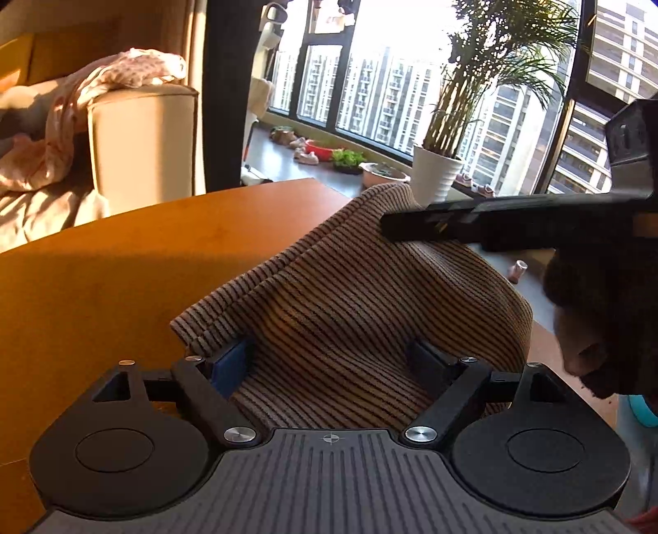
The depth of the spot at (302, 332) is 0.139 metres.
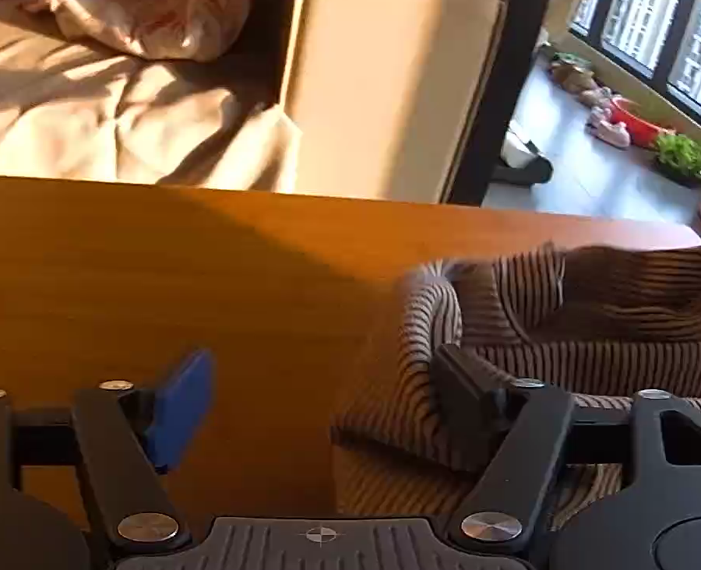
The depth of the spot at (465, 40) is 0.617 metres.
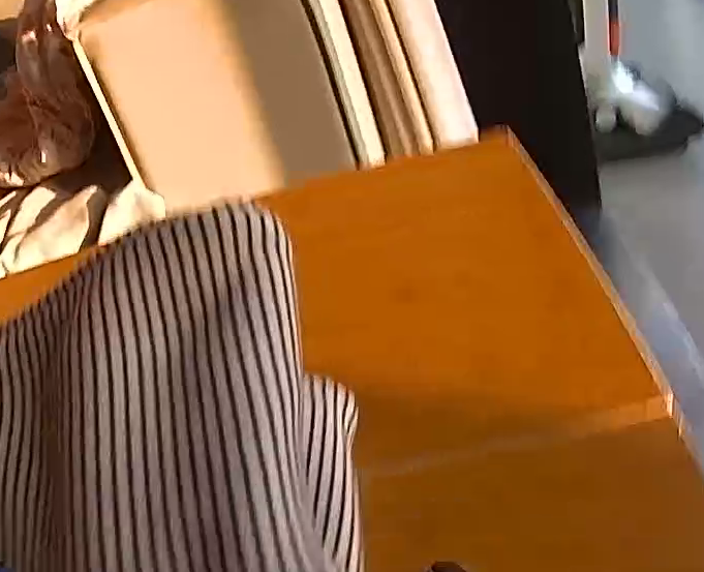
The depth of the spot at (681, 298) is 1.185 metres.
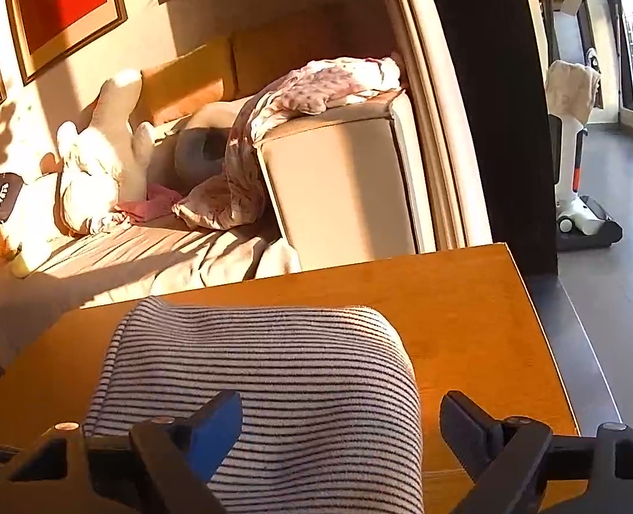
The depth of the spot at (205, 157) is 1.342 metres.
